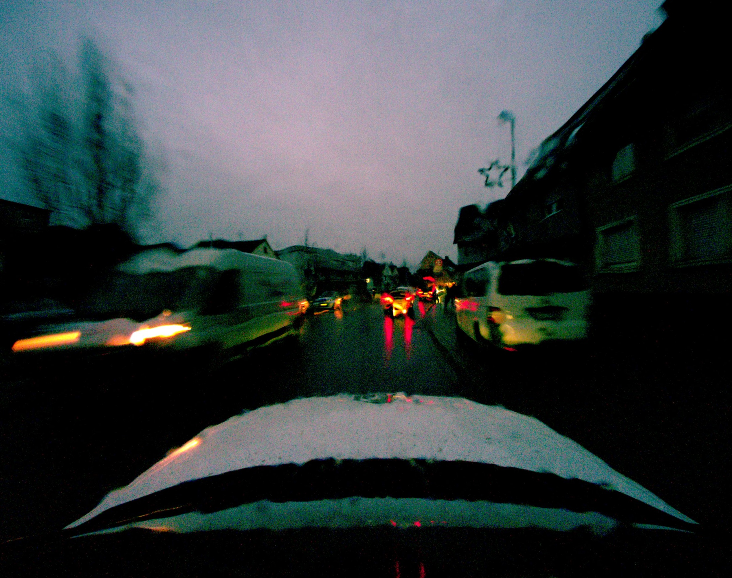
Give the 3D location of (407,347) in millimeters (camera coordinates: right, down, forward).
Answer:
(1057, 1476, 7224)

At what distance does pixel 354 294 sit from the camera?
3945cm

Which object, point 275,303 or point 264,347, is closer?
point 264,347

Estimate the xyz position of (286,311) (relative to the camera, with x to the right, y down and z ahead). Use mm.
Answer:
(-2165, 602, 7662)

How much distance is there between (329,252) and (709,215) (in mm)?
57136

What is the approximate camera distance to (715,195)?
6541 millimetres

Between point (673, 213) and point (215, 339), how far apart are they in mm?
11649

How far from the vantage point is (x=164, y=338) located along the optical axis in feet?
13.4

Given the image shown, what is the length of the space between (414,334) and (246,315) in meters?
5.60

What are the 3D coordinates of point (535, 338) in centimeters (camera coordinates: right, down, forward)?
(292, 83, 477)

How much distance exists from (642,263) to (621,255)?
1.17m

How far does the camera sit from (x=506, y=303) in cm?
492

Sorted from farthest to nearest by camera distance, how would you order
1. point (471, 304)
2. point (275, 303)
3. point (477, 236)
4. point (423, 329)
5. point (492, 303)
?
point (477, 236) > point (423, 329) > point (275, 303) > point (471, 304) > point (492, 303)

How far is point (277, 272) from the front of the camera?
24.2 ft

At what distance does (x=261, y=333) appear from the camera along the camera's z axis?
610 cm

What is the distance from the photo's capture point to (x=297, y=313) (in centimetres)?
857

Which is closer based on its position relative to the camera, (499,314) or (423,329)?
(499,314)

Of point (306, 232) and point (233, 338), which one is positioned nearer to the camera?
point (233, 338)

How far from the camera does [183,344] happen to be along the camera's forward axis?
167 inches

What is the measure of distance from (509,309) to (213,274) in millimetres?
5497

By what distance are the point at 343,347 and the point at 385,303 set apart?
33.7 ft

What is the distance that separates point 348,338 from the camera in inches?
356

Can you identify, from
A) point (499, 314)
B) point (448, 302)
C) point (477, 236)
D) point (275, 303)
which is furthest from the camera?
point (477, 236)
